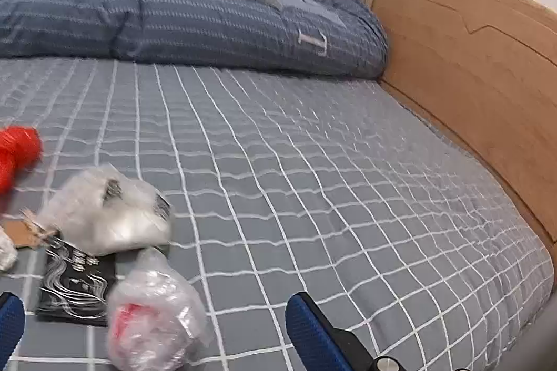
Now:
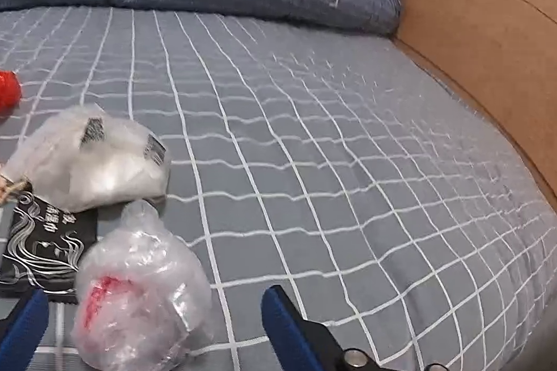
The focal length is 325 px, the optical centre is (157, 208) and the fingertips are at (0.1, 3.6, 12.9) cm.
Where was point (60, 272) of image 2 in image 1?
[89, 303]
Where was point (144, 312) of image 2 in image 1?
[158, 329]
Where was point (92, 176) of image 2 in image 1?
[112, 228]
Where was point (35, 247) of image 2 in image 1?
[68, 283]
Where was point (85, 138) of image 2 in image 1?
[107, 197]
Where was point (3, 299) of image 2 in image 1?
[43, 322]
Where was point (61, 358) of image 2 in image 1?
[93, 366]
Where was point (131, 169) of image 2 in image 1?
[143, 223]
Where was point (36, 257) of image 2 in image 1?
[68, 290]
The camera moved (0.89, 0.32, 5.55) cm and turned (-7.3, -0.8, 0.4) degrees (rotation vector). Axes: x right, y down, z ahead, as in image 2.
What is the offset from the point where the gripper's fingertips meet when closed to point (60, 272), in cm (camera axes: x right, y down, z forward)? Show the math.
Match in image 1: (89, 303)
Lens distortion: small
Corrected for the turn = (89, 303) rotated by (7.3, 0.8, -0.4) degrees = (96, 260)
Parallax in x = 96 - 60 = 36 px
Pixels from centre = 96 - 157 = -61 px
Depth = (focal length * move right - pixels from centre * move ahead) / parallax = (325 * 0.89 - (-61) * 5.55) / 36 = (289.25 - (-338.55)) / 36 = 627.8 / 36 = 17.4 cm
Right of the camera ≈ -5.4 cm
Down from the camera ≈ 3.6 cm
Offset = (right, down, depth) - fingertips = (-5.4, 3.6, 17.4) - (0.1, 3.6, 12.9) = (-5.5, 0.0, 4.5) cm
Between the fingers? no
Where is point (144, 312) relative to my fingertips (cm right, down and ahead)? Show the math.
Match in image 1: (158, 329)
Lens distortion: too large to triangulate
Depth ≈ 11.7 cm
Right of the camera ≈ -0.5 cm
Down from the camera ≈ 3.9 cm
Offset = (right, down, depth) - fingertips = (-0.5, 3.9, 11.7) - (0.1, 3.6, 12.9) = (-0.6, 0.3, -1.2) cm
Between the fingers? yes
